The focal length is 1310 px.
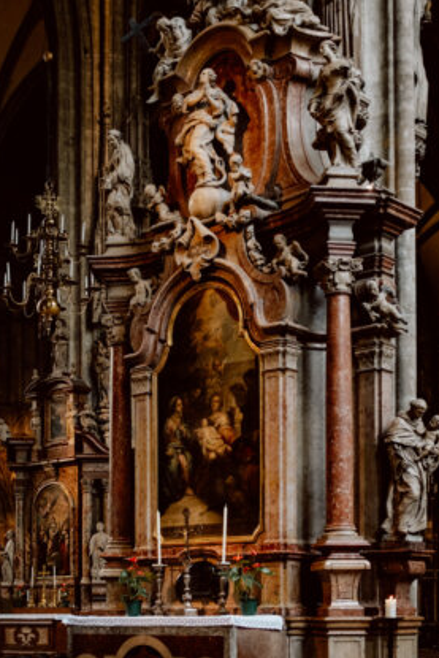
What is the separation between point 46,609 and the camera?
17116 mm

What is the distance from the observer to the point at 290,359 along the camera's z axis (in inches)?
403

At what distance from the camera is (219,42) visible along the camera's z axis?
11295 mm

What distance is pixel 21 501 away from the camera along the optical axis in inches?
749

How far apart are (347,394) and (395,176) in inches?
87.8

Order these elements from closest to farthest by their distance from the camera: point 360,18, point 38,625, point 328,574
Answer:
point 328,574
point 360,18
point 38,625

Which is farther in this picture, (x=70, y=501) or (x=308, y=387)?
(x=70, y=501)

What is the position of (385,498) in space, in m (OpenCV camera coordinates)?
(1.31, 1.33, 10.22)

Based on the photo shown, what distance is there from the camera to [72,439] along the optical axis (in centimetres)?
1828

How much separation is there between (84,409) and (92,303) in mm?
1487

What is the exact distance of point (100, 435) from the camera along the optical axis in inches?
709

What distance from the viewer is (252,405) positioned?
10470 millimetres

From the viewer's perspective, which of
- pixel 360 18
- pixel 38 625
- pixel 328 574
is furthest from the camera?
pixel 38 625

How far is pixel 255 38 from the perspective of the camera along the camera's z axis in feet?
35.7

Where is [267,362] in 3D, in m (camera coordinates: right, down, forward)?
(0.38, 0.26, 10.31)

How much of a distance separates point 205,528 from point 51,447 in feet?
27.1

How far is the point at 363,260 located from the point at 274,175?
42.0 inches

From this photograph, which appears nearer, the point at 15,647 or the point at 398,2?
the point at 398,2

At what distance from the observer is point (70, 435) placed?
60.0 feet

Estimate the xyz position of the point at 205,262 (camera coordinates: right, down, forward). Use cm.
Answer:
(-12, -55, 1087)

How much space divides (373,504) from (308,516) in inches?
20.4

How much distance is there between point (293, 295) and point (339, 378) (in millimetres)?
846

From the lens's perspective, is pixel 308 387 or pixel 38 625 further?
pixel 38 625
